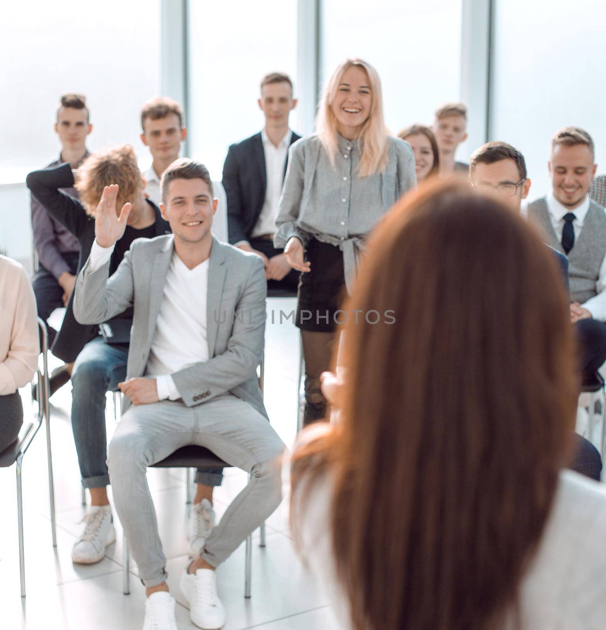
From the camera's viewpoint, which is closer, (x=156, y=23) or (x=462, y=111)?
(x=462, y=111)

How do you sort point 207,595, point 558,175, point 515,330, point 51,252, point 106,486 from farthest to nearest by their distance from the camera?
point 51,252, point 558,175, point 106,486, point 207,595, point 515,330

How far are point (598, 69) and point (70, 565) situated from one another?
4.27 m

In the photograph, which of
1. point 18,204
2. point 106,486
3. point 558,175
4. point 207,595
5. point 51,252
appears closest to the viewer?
point 207,595

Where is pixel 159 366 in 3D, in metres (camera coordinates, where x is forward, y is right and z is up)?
(2.78, -0.47, -0.17)

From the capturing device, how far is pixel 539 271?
2.51 ft

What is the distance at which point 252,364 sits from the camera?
2.74m

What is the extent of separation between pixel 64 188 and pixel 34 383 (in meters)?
1.00

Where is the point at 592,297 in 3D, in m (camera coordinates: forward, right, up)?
(3.34, 1.15, 0.07)

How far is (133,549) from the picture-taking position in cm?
240

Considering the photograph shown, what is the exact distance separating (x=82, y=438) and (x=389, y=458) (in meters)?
2.30

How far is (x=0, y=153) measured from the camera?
737 cm

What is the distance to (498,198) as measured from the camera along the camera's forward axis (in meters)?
0.80

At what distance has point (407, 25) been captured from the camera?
6574 millimetres

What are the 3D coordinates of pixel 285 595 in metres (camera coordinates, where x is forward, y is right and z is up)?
(2.60, -0.05, -0.87)

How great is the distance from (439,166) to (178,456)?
2159 mm

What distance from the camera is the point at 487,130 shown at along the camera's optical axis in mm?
6074

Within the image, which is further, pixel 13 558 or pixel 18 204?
pixel 18 204

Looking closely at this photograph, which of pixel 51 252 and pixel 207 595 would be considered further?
pixel 51 252

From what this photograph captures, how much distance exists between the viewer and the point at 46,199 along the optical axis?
334cm

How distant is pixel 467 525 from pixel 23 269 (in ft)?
7.24

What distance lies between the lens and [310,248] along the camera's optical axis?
3229 millimetres

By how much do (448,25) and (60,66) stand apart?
3601 mm
